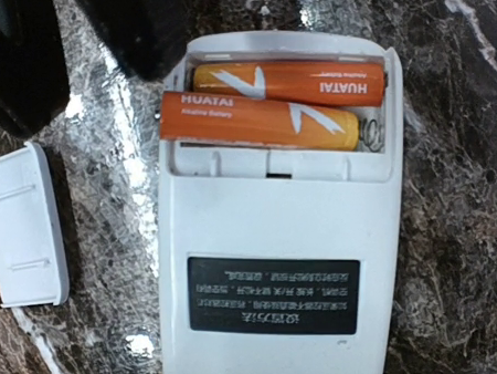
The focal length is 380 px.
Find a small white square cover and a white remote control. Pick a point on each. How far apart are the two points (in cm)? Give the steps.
Small white square cover: at (23, 226), depth ≈ 10.2 cm
White remote control: at (279, 269), depth ≈ 7.9 cm
Gap across the image ≈ 8.0 cm
Depth gap = 10.2 - 7.9 = 2.3 cm
Straight-line distance = √(gap across the image² + depth gap²) = √(8.0² + 2.3²) = 8.3 cm
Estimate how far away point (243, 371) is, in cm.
8.0
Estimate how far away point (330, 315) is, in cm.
7.9
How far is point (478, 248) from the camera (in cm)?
9.3
